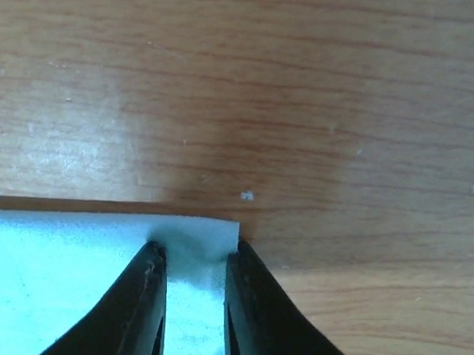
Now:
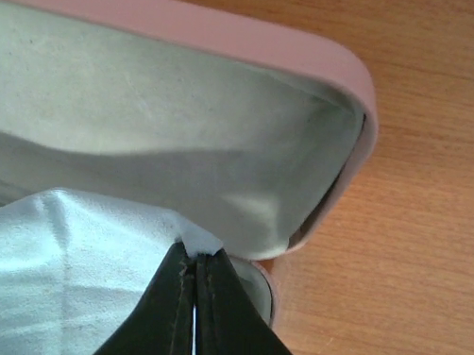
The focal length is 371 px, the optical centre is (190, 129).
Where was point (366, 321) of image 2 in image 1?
out of view
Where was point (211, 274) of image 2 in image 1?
on the gripper
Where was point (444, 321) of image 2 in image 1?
out of view
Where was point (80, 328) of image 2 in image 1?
out of view
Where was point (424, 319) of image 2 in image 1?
out of view
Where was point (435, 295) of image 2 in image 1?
out of view
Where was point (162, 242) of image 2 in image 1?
moved
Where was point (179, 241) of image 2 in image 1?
on the gripper
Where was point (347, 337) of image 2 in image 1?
out of view
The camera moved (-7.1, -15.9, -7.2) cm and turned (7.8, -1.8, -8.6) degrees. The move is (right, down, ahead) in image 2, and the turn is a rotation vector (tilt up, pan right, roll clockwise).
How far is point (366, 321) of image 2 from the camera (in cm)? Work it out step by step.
Match in image 1: out of view, so can't triangulate
Estimated depth ≈ 12.4 cm
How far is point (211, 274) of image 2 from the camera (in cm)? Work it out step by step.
Match in image 1: it moves with the camera, so can't triangulate
Estimated depth ≈ 7.3 cm
